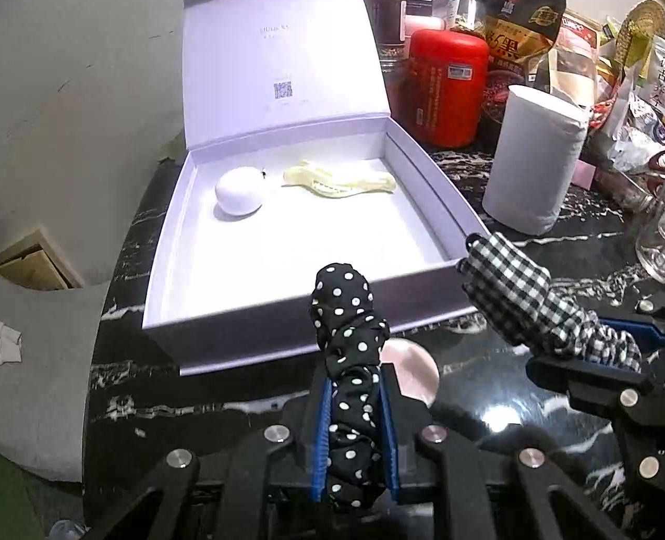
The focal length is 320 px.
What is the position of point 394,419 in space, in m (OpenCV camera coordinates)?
(0.017, 0.042, 0.083)

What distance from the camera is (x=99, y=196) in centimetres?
55.0

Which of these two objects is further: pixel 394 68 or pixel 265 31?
pixel 394 68

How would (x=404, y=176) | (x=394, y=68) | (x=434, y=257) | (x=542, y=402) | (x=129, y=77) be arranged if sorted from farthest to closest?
(x=129, y=77)
(x=394, y=68)
(x=404, y=176)
(x=434, y=257)
(x=542, y=402)

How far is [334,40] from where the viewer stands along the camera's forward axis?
0.298 m

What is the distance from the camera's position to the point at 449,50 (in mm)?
282

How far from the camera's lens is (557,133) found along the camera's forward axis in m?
0.189

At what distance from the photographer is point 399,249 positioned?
0.261m

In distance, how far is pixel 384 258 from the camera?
10.05 inches

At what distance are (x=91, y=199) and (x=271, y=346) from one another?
640mm

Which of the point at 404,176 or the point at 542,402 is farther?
the point at 404,176

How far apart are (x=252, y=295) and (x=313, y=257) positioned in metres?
0.058

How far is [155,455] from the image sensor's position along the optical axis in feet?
0.526

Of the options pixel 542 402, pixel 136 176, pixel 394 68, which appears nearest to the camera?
pixel 542 402

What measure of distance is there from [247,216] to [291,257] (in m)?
0.075

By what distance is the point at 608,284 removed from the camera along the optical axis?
0.222 m

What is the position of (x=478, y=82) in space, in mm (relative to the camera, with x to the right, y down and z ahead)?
(169, -229, 308)

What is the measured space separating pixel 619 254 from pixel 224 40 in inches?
19.83

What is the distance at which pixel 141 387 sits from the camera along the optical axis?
194mm

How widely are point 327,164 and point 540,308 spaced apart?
29.6 centimetres

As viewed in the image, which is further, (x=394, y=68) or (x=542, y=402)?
(x=394, y=68)

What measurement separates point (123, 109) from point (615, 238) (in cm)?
77.7

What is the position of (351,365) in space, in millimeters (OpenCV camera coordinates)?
(7, 33, 109)
